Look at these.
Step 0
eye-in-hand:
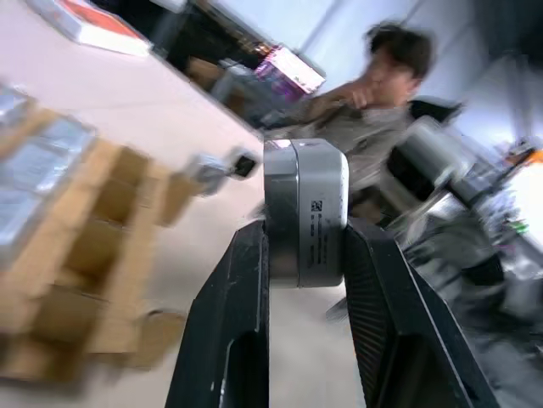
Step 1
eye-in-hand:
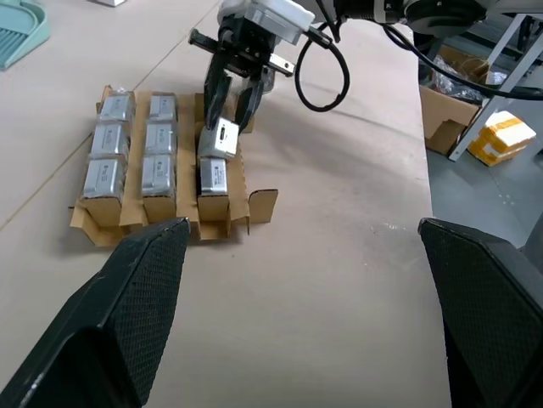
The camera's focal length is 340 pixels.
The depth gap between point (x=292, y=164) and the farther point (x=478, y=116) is 108.2 cm.
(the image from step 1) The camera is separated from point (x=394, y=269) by 31.8 cm.
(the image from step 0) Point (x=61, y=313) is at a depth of 14.7 cm.
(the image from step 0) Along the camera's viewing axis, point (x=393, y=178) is 22.8 cm out.
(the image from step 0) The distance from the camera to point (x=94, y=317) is 14.9 cm.
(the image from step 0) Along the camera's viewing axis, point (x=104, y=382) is 17.6 cm out.
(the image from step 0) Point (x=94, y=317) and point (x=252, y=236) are 10.7 cm apart.
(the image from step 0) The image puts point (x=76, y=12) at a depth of 56.6 cm.
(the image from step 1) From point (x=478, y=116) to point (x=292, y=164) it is 144.4 cm.
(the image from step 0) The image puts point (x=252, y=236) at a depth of 8.4 cm.
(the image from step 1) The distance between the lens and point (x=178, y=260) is 9.4 cm.
